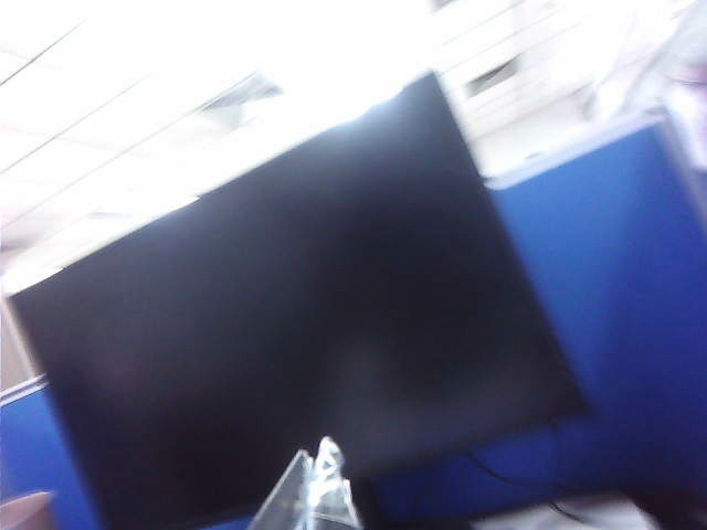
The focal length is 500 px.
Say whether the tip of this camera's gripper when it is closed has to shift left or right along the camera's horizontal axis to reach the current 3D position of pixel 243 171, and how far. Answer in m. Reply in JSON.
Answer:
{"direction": "left", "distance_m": 0.121}

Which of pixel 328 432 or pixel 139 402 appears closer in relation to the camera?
pixel 328 432

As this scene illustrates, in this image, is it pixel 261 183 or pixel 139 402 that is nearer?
pixel 261 183

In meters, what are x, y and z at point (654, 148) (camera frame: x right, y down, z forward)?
(0.347, -0.135, 0.595)

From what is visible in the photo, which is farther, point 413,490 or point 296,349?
point 413,490

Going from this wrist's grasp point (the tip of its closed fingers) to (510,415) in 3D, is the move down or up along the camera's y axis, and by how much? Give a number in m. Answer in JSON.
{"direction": "down", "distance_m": 0.114}

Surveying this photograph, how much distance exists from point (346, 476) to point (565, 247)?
376mm

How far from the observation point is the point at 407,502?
68.8cm

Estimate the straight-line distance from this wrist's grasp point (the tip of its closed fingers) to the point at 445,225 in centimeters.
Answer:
42.6

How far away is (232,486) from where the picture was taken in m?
0.596

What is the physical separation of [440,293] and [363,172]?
5.80 inches

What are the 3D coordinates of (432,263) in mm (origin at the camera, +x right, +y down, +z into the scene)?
(74, 0, 511)

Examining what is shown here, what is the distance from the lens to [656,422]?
603mm

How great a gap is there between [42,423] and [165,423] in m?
0.419

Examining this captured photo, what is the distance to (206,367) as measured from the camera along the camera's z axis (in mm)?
593

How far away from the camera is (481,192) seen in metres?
0.492

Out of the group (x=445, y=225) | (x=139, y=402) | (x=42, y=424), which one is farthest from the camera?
(x=42, y=424)

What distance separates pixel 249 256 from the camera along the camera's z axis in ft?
1.860

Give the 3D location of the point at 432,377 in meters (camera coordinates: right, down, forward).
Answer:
(0.075, 0.118, 0.521)

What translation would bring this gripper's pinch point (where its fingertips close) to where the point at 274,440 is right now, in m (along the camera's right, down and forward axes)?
(-0.089, 0.165, 0.481)

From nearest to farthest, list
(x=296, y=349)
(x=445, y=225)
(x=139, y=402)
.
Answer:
(x=445, y=225) < (x=296, y=349) < (x=139, y=402)

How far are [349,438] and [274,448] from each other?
0.093m

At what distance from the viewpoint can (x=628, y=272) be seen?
605mm

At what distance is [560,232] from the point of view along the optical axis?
62.3cm

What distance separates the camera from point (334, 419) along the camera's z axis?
21.85 inches

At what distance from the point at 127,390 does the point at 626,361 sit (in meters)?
0.611

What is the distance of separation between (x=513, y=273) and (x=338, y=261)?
179 millimetres
